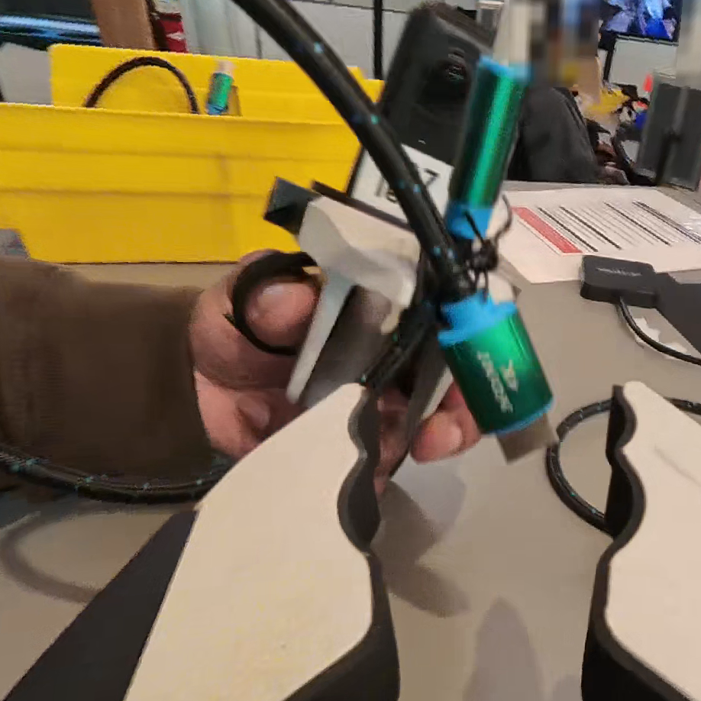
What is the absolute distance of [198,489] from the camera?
10.01 inches

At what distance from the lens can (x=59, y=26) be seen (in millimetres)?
4032

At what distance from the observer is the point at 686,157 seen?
1890 mm

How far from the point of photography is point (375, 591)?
0.250 ft

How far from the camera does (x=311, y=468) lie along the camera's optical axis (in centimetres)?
10.3

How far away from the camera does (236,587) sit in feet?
0.266

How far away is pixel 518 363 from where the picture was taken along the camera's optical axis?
0.133m

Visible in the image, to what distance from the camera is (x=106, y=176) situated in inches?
17.88

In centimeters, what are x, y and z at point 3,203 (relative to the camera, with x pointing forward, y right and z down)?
(46.3, -20.1, -8.2)

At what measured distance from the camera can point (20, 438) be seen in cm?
26.4
